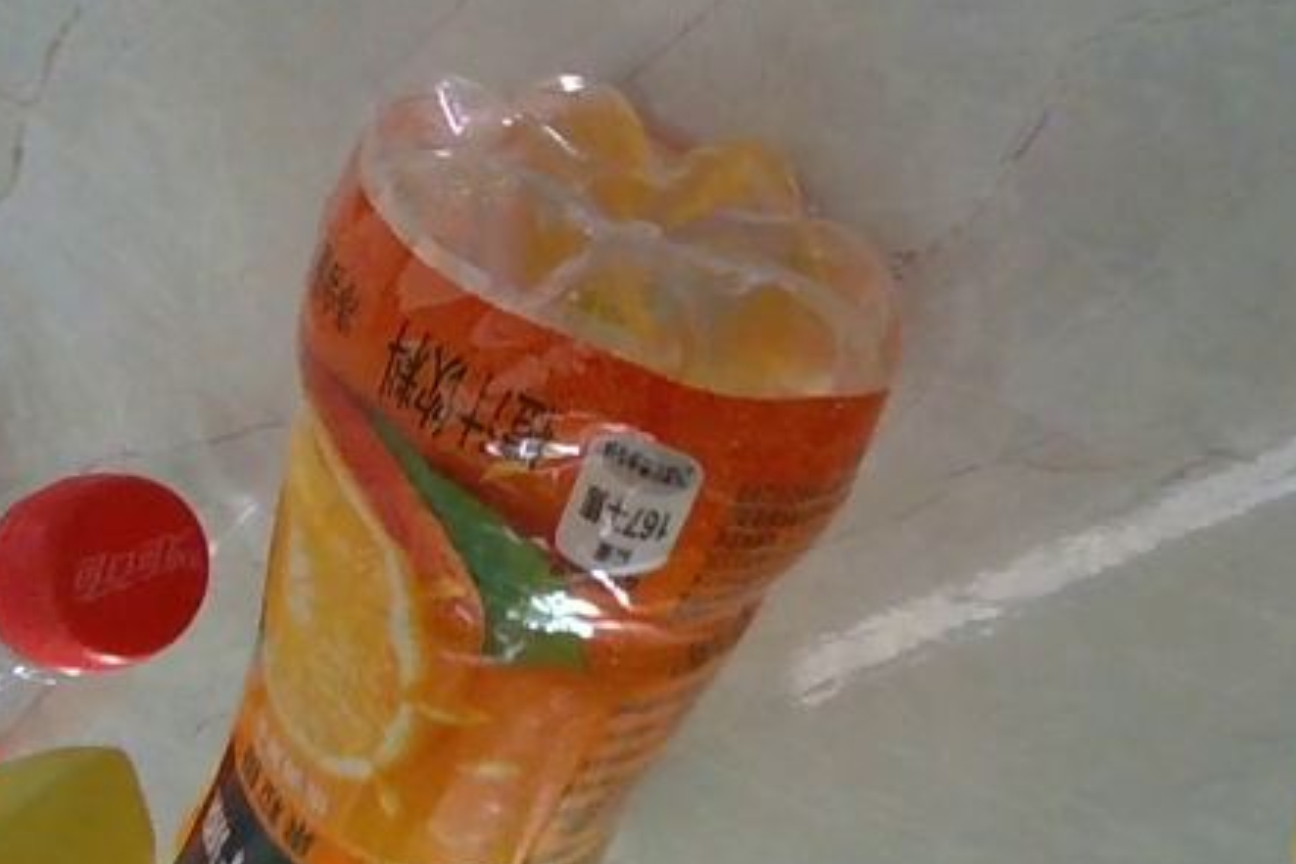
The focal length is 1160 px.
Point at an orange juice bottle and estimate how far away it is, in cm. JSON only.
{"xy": [600, 360], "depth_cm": 9.8}
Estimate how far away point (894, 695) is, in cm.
16.8
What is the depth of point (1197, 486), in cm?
13.9
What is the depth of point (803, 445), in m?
0.107
